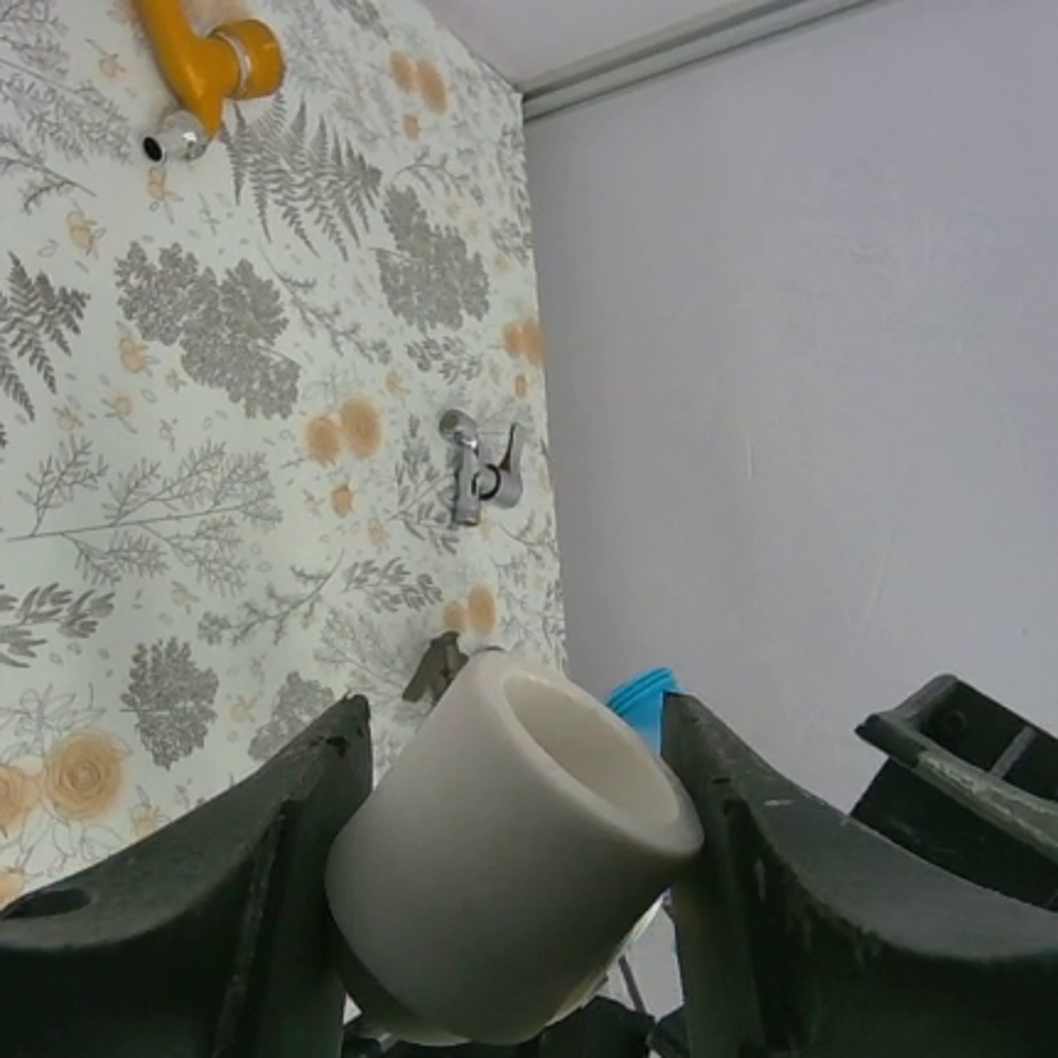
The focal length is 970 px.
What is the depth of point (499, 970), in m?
0.10
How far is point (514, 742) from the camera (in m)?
0.10
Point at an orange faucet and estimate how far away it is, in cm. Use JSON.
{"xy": [234, 62], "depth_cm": 50.8}
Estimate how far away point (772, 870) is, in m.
0.08
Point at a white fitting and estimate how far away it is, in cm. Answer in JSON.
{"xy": [524, 828], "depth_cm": 10.1}
